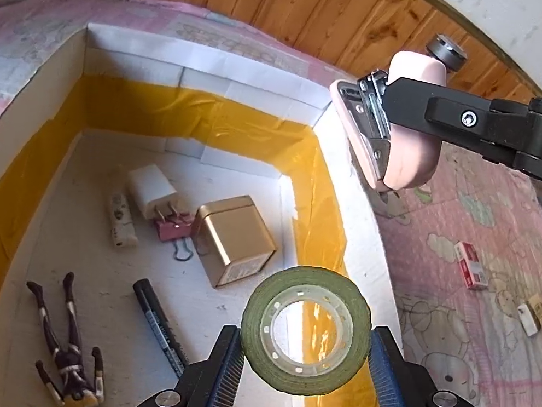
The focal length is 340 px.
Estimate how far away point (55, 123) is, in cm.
18.9
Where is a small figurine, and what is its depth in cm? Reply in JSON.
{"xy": [75, 396], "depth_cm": 15.7}
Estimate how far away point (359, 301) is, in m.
0.124
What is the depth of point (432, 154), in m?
0.125
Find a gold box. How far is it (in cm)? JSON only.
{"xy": [233, 241], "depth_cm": 23.5}
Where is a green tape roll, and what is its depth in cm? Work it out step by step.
Position in the image: (318, 285)
Endpoints: (303, 395), (308, 266)
Apparent size = √((308 − 303)² + (395 − 266)²) = 129 px
Actual size ≈ 4.8 cm
Depth = focal length × actual size / apparent size = 340 × 4.8 / 129 = 12.7 cm
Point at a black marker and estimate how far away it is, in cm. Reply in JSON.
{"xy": [148, 300], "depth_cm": 21.7}
